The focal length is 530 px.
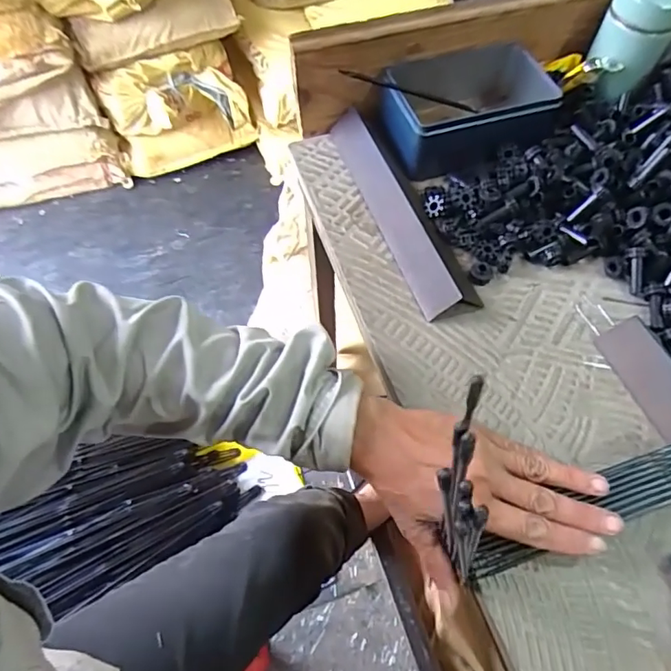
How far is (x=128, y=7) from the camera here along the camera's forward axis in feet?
4.311

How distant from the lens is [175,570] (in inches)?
20.46

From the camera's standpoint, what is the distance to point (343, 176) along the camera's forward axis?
1.692ft

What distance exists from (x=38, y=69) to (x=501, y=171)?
1.414 m

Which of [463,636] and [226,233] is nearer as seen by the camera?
[463,636]

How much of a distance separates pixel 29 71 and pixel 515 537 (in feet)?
5.344

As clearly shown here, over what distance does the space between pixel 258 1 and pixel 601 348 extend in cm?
185.2

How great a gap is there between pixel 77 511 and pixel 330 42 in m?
0.943

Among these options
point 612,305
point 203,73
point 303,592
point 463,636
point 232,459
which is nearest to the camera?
point 612,305

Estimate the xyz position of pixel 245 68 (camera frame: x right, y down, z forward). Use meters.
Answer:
(-0.298, -0.886, 1.745)

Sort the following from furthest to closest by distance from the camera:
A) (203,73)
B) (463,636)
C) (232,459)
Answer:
(203,73)
(232,459)
(463,636)

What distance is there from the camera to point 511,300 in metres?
0.438

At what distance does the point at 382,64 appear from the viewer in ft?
1.655

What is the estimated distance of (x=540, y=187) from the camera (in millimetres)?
466

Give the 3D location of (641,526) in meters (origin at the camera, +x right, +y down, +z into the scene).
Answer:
(0.201, 0.125, 0.345)

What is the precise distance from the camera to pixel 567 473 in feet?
1.100

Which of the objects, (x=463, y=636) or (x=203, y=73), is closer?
(x=463, y=636)

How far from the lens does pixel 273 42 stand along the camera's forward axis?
1705mm

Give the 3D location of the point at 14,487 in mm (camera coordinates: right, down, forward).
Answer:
(-227, 107, 372)

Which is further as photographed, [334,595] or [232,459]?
[232,459]

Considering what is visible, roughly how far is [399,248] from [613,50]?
0.996 ft

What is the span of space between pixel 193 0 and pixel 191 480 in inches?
52.48

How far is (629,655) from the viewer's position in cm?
30.8
